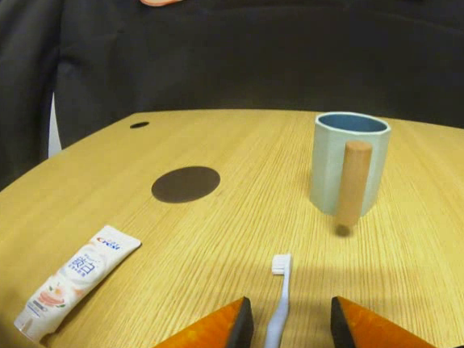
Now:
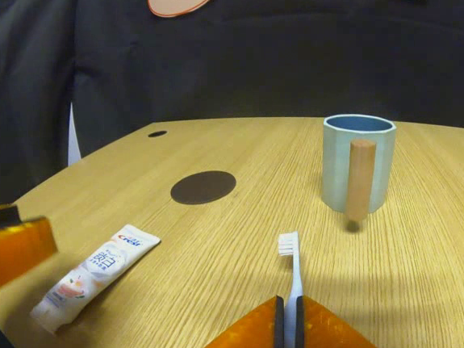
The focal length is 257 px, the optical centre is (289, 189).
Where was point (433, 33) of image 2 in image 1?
[428, 32]
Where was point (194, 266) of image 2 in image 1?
[178, 271]
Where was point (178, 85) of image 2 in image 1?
[163, 75]
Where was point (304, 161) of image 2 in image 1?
[291, 157]
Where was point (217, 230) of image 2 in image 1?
[201, 232]
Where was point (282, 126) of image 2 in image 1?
[267, 120]
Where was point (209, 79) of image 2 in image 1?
[195, 70]
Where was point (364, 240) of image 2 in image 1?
[354, 245]
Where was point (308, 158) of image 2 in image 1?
[295, 155]
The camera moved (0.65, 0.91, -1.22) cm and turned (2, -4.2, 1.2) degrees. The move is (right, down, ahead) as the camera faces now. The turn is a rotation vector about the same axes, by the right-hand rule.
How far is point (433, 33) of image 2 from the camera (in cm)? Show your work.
Same point in image 1: (428, 32)
Lens distortion: too large to triangulate
Depth ~ 40.5 cm
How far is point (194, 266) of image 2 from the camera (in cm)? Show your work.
Same point in image 1: (178, 271)
Lens distortion: too large to triangulate
Depth ~ 20.2 cm
